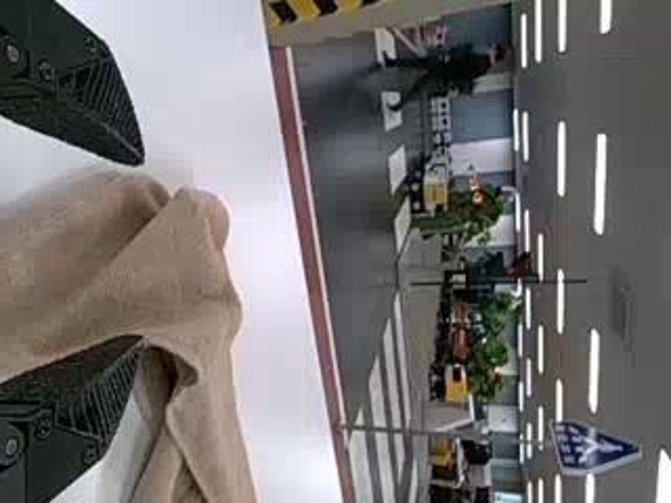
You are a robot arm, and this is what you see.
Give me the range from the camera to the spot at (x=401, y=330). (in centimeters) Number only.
674.1
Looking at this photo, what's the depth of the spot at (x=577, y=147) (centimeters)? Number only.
700.7
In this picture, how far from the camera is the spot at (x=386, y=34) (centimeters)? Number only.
712.3
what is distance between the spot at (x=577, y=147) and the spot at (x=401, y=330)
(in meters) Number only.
3.829
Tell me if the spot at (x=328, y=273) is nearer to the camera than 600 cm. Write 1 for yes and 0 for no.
1
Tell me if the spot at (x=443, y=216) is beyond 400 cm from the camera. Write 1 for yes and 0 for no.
1
